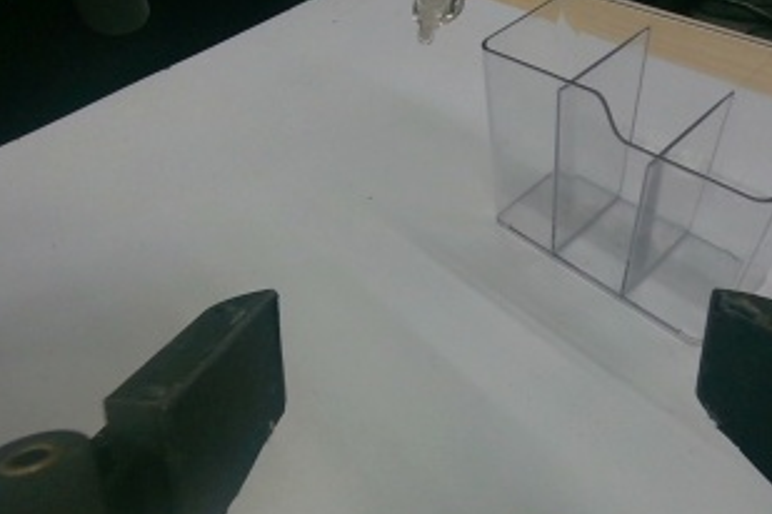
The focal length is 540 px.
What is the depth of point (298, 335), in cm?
26.8
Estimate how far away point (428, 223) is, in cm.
30.7
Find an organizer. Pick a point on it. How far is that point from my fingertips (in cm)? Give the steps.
Where the fingertips would meet: pixel (483, 327), depth ~ 11.2 cm
Organizer: pixel (673, 200), depth ~ 19.5 cm
Ahead = object depth - fingertip depth = 19.5 - 11.2 = 8.3 cm
Right of the fingertips ~ 7.5 cm
Down from the fingertips ~ -3.9 cm
Straight-line distance = sqrt(ahead**2 + right**2 + down**2) = sqrt(8.3**2 + 7.5**2 + (-3.9)**2) = 11.8 cm
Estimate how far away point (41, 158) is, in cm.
39.5
